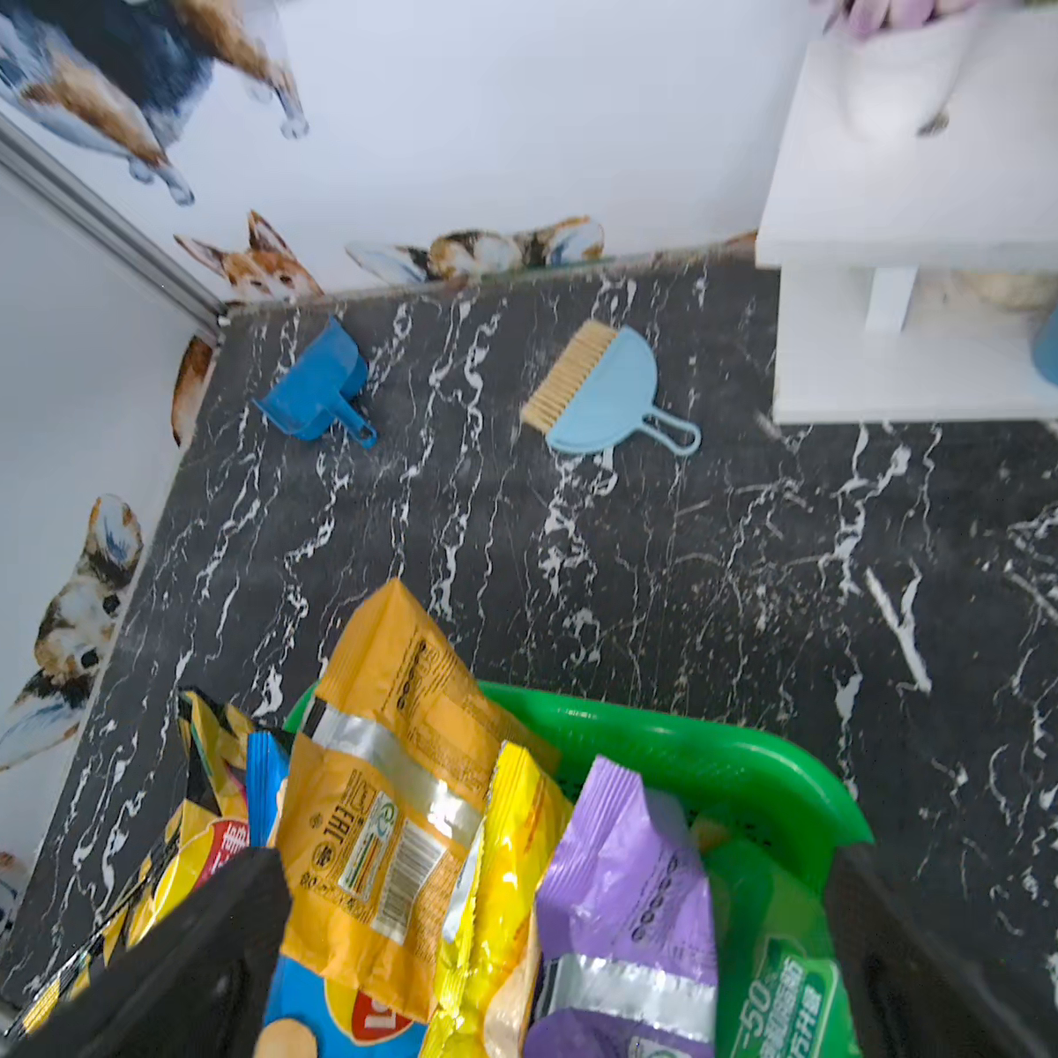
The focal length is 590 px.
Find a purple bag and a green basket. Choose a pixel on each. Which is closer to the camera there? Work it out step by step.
Purple bag: at (626, 994), depth ≈ 21.7 cm
Green basket: at (738, 769), depth ≈ 32.8 cm
Comparison: 21.7 < 32.8
Closer to the camera: purple bag
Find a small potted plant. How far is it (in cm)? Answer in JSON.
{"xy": [909, 38], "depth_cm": 26.6}
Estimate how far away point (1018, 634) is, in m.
0.37
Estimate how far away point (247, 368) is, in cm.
72.8
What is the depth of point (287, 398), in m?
0.65
